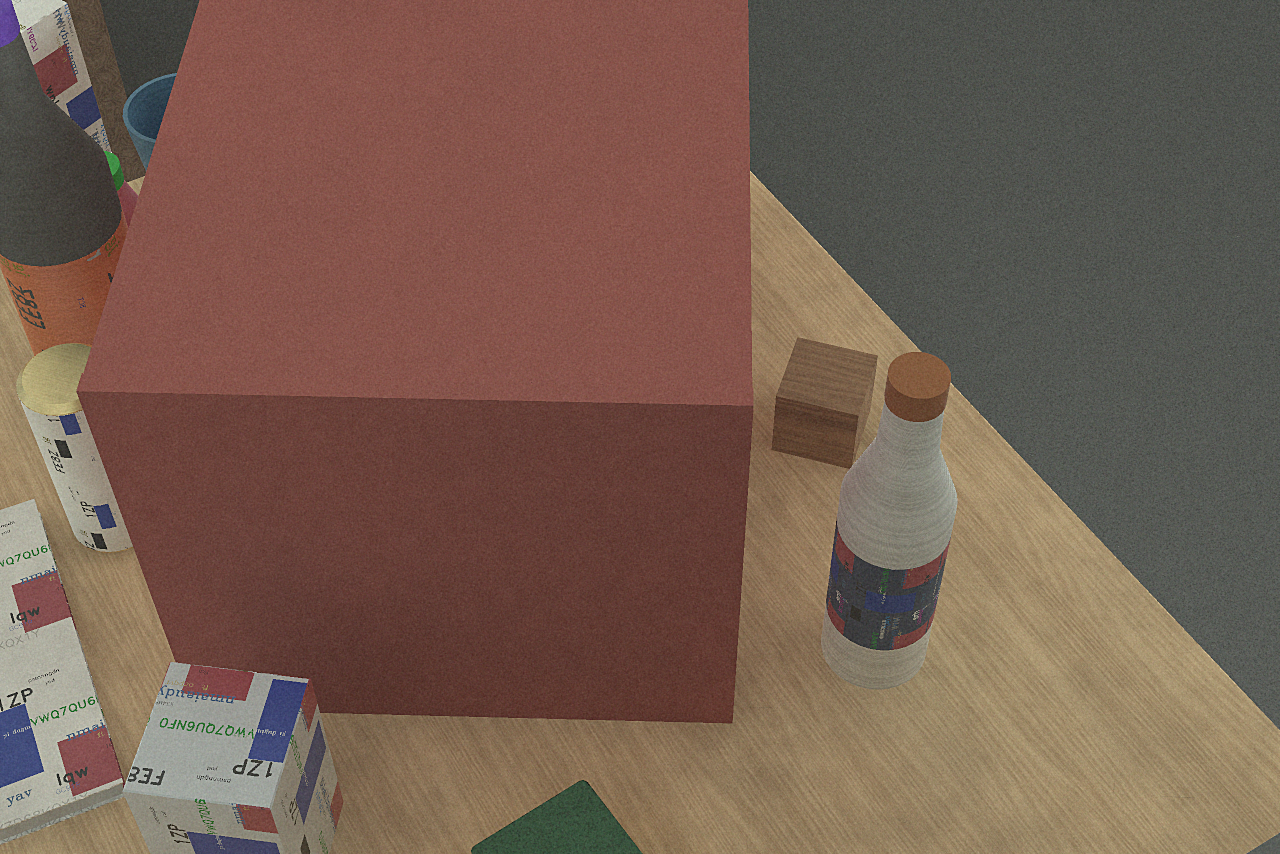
Operator: Distance of the spot at pixel (484, 66) from the lens?
Robot: The camera is 37.4 in from the spot at pixel (484, 66).
Operator: At what distance from the camera does the spot at pixel (549, 784) appear?
Robot: 38.4 in from the camera.
Operator: which of the box at (234, 766) and the block at (823, 402) does the camera see from farther away
Robot: It's the block.
Operator: Tell me the distance between the box at (234, 766) and the spot at pixel (900, 297).
Robot: roughly 64.9 in
Operator: I'd like to know the distance between the block at (823, 402) and the bottle at (892, 534).
Robot: Estimated: 7.5 in.
Operator: Depth of the bottle at (892, 534) from the viewer?
Robot: Looks like 35.7 in.
